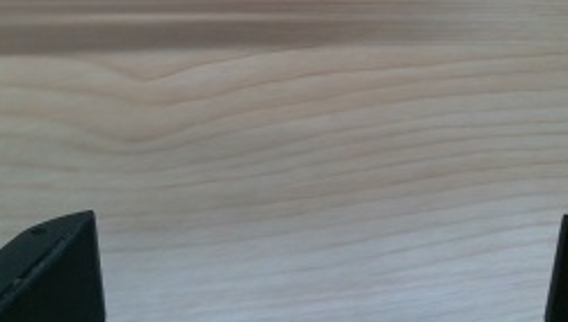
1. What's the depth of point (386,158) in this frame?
Roughly 0.150 meters.
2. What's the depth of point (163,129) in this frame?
Roughly 0.149 meters.
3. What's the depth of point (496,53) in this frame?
Roughly 0.184 meters.
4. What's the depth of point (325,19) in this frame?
Roughly 0.186 meters.
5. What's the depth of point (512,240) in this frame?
Roughly 0.137 meters.
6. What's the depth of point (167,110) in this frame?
Roughly 0.154 meters.
